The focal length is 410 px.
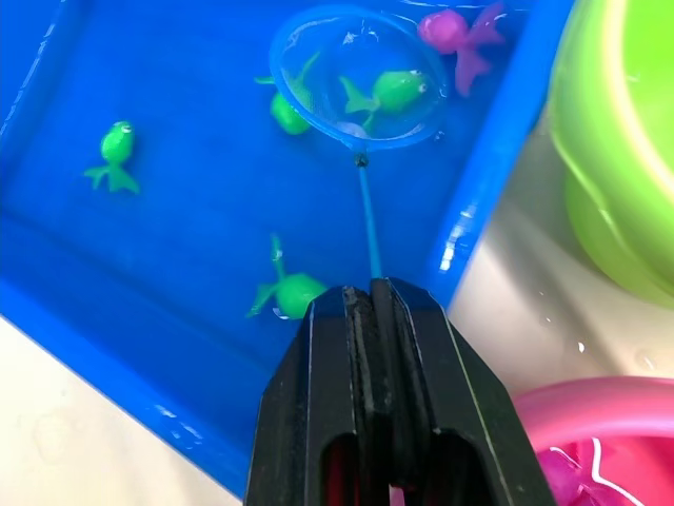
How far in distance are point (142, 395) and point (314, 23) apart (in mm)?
154

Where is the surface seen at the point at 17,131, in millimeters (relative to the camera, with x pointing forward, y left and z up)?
(240, 189, 70)

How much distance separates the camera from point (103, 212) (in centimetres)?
21.7

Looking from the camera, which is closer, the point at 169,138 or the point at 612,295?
the point at 612,295

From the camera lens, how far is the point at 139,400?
0.368 feet

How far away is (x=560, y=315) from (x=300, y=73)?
0.14m

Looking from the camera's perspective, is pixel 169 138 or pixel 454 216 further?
pixel 169 138

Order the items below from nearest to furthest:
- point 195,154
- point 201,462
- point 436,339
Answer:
point 436,339
point 201,462
point 195,154

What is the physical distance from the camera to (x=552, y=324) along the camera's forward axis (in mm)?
159

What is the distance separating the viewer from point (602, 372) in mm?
152

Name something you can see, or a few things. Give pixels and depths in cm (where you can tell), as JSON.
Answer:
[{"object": "net", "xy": [358, 77]}, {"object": "green fish", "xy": [396, 90], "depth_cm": 16.5}, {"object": "pink fish", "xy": [459, 31], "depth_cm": 16.1}]

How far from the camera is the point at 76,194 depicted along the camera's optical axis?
22.5cm

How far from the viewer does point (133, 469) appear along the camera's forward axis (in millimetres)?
191

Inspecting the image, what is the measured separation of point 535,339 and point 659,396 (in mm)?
65

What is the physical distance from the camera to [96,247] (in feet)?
0.70

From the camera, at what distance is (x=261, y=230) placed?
184 mm

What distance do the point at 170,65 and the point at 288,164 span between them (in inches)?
3.81

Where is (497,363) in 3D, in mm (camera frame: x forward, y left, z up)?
(163, -64, -45)
